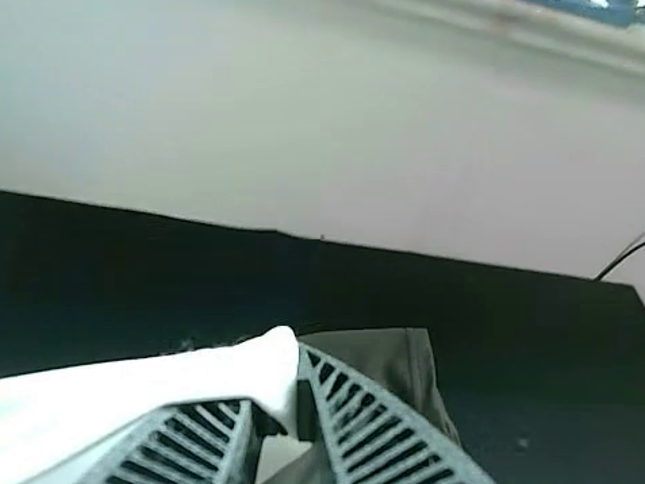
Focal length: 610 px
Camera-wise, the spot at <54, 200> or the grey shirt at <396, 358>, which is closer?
the grey shirt at <396, 358>
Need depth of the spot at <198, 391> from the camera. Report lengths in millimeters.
112 mm
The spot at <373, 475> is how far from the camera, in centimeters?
9.1 cm
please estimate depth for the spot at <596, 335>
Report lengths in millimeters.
594 mm
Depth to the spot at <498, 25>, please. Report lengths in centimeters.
43.6 cm
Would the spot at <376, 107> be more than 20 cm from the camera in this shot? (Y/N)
Y
